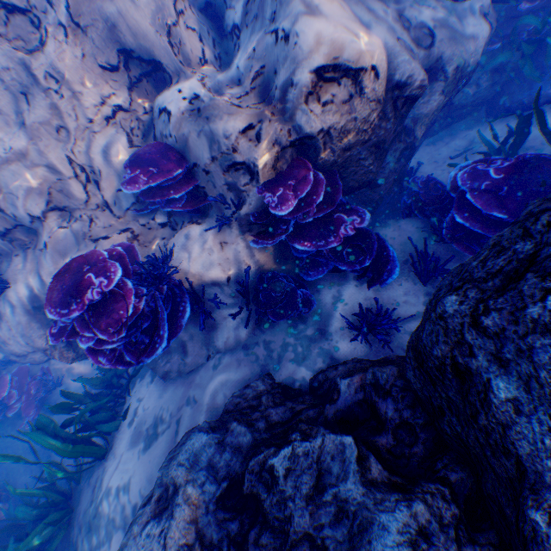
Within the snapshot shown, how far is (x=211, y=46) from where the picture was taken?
4.41 meters

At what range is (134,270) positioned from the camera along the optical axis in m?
3.65

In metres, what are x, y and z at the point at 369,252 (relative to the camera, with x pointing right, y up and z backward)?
(1.24, 0.30, -3.61)

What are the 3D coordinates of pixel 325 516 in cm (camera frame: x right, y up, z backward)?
(35, -172, -197)

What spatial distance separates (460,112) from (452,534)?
7.40 m

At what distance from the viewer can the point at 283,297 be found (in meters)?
3.65

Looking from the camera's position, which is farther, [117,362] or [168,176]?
[168,176]

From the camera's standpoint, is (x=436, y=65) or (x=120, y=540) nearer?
(x=120, y=540)

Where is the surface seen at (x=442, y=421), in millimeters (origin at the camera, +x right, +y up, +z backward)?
(1167, -1022, -1930)

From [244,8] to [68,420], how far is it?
6.87 metres

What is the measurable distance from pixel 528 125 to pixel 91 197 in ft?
21.5

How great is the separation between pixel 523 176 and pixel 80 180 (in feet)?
19.4

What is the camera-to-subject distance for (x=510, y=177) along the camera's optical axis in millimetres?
3188

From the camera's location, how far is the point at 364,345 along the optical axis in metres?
3.17

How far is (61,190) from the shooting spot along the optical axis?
13.7 ft

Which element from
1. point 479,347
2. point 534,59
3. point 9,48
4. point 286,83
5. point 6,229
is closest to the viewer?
point 479,347

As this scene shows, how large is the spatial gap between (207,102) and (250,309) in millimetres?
2738

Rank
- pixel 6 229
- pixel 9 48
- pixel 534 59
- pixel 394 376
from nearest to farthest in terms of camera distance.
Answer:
1. pixel 394 376
2. pixel 9 48
3. pixel 6 229
4. pixel 534 59

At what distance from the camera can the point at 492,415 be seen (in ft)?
5.07

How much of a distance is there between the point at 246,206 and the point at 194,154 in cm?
92

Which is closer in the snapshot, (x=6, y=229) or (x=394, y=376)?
(x=394, y=376)

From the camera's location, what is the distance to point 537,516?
127cm

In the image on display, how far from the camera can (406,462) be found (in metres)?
2.09
